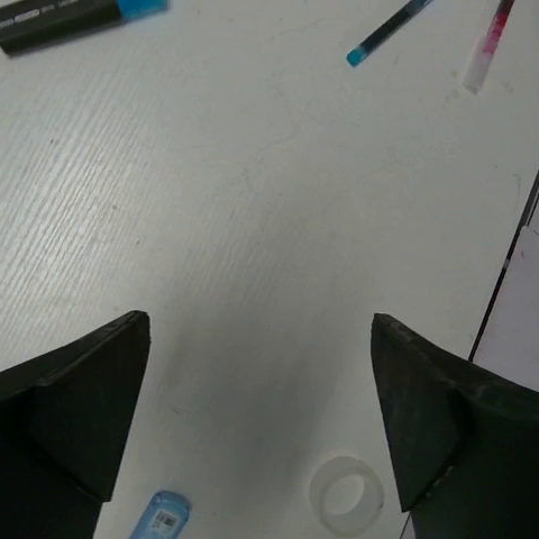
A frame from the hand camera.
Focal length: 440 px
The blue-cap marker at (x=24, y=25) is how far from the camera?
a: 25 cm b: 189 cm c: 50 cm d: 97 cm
a: 25 cm
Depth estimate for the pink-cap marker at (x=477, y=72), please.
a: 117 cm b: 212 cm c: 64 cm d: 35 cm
d: 35 cm
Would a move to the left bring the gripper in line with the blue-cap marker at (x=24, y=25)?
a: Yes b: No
a: Yes
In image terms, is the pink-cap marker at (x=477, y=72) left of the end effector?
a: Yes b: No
b: No
